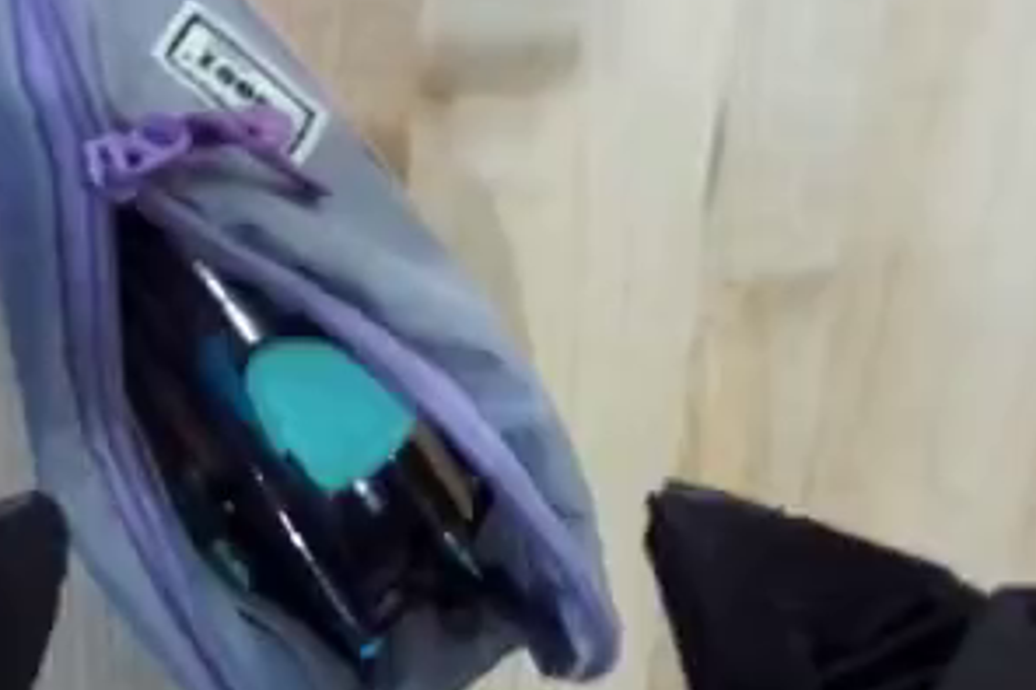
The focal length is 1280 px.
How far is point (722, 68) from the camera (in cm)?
35.5
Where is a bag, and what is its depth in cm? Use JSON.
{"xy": [148, 145], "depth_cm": 23.2}
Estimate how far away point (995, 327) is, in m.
0.402
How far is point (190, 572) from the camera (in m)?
0.279
